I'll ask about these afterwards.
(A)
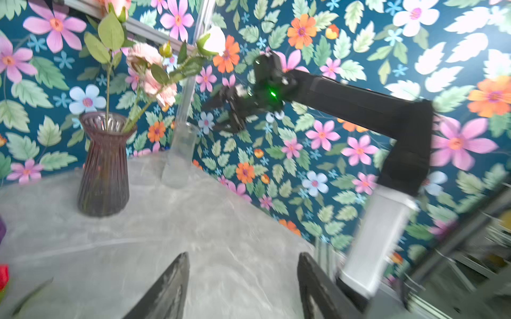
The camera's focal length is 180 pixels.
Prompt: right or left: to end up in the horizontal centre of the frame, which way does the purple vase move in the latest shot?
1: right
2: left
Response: 1

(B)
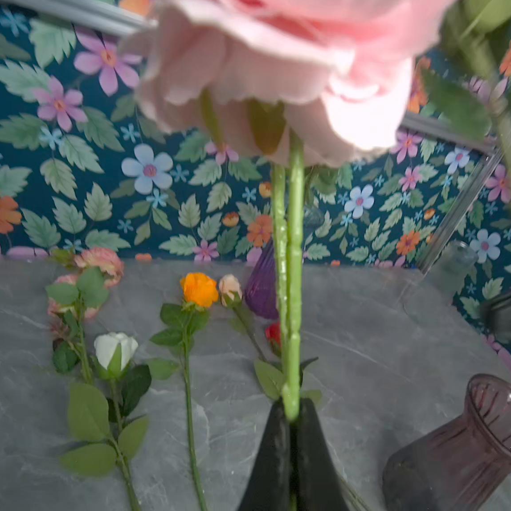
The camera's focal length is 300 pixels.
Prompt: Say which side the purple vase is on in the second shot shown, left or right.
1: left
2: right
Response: 2

